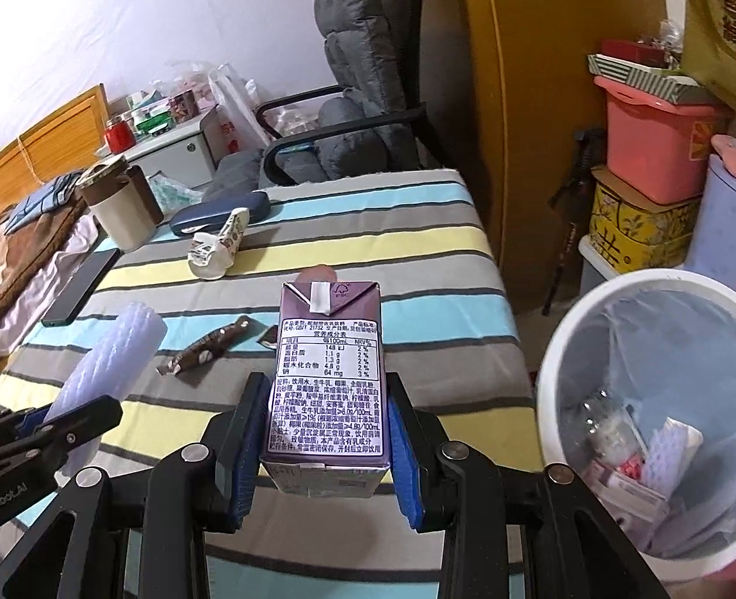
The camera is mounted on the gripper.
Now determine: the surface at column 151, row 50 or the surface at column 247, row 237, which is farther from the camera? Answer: Farther: the surface at column 151, row 50
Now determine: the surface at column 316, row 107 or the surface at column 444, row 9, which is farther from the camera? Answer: Farther: the surface at column 316, row 107
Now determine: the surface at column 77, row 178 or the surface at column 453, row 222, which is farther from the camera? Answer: Farther: the surface at column 77, row 178
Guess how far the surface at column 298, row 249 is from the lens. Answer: That's 37.1 cm.
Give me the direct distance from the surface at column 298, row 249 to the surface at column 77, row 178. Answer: It comes to 102.7 cm.
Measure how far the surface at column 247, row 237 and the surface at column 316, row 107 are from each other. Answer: My estimate is 93.0 cm.
